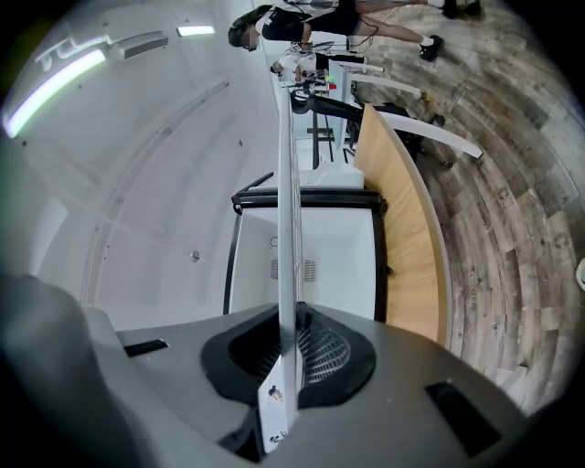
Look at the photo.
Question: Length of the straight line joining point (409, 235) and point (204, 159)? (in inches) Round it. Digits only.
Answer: 149

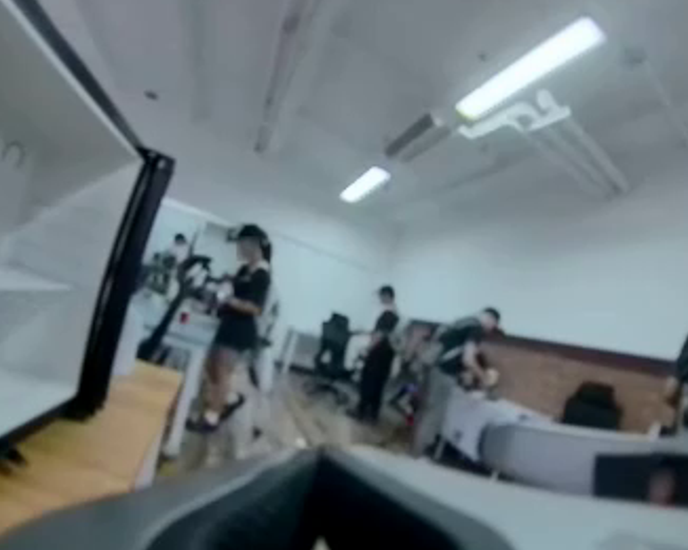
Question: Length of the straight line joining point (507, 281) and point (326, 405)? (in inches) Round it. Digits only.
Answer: 98

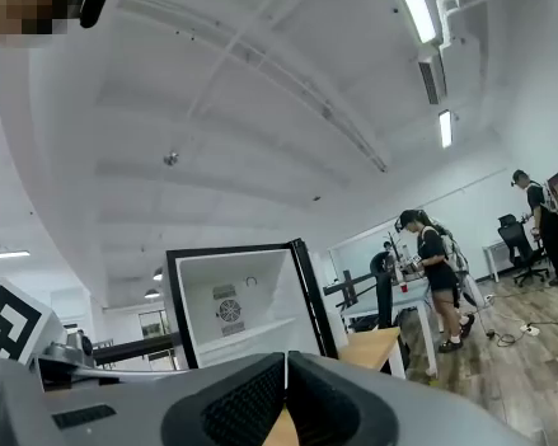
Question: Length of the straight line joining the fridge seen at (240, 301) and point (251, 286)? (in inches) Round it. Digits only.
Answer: 3

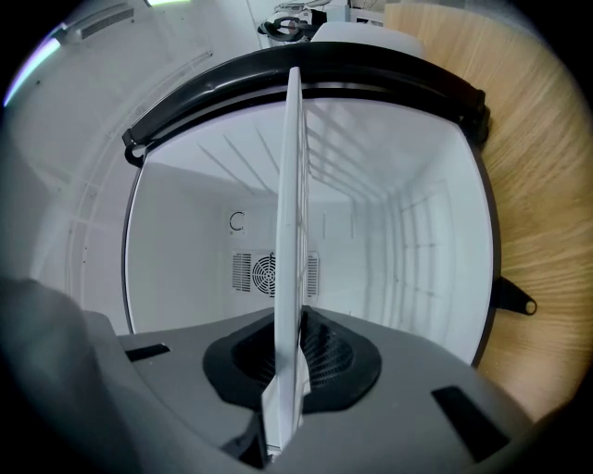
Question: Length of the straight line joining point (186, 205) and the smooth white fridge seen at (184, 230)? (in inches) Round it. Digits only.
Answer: 2

